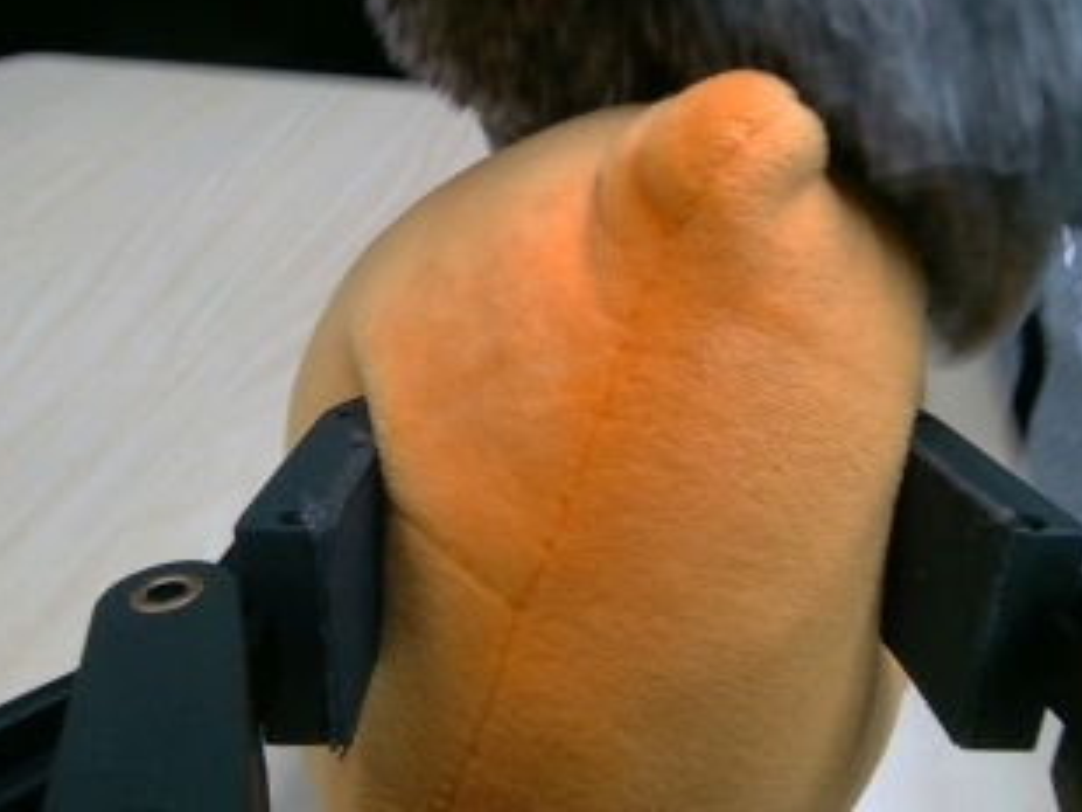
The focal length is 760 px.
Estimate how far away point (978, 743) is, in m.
0.07
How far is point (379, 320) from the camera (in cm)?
8.9
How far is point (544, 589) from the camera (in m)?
0.07
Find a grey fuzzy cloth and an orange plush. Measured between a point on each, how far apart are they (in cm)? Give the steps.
Grey fuzzy cloth: at (968, 71), depth: about 9.1 cm
Orange plush: at (621, 330), depth: about 7.4 cm
Offset in the image plane: about 5.5 cm
Depth offset = 9.1 - 7.4 = 1.7 cm
Straight-line distance = sqrt(offset in the image plane^2 + depth offset^2) = sqrt(5.5^2 + 1.7^2) = 5.8 cm
